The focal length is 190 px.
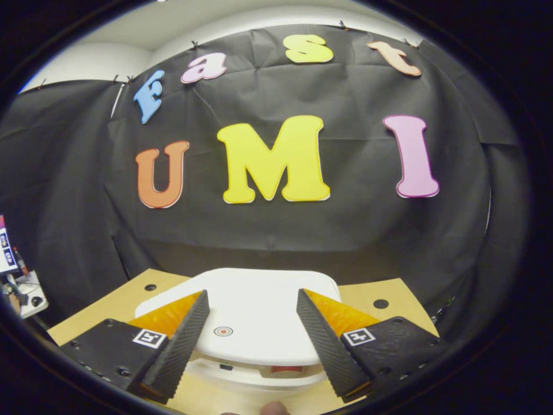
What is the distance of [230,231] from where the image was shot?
2.070ft

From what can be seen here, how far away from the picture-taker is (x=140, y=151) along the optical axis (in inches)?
25.56

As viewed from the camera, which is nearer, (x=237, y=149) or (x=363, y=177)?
(x=363, y=177)

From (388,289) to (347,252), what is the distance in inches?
10.22

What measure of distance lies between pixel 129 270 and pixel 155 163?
750mm

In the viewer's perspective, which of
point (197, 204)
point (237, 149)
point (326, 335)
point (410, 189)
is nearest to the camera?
point (326, 335)

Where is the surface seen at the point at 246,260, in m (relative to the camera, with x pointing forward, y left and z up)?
(0.638, 0.107, -0.218)

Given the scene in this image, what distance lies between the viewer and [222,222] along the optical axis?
63.1 cm

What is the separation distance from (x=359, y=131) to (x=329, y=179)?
0.675 feet

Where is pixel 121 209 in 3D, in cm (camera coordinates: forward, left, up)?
(68.4, 77.8, -0.1)

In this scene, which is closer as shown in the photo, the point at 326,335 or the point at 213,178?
the point at 326,335

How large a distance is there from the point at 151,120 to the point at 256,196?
66.4 cm

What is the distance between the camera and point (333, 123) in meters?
0.495

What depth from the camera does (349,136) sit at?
490mm

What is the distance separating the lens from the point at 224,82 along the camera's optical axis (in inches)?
20.98

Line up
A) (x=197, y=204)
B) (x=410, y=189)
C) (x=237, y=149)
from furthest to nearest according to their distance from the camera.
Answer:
(x=197, y=204) > (x=237, y=149) > (x=410, y=189)

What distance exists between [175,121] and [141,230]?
589mm

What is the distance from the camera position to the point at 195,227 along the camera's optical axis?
2.136ft

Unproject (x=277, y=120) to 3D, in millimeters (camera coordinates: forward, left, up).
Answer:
(524, -11, 314)

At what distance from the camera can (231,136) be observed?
56.2cm

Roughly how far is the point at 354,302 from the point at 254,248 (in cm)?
41.2

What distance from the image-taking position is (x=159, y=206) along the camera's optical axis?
66.2cm
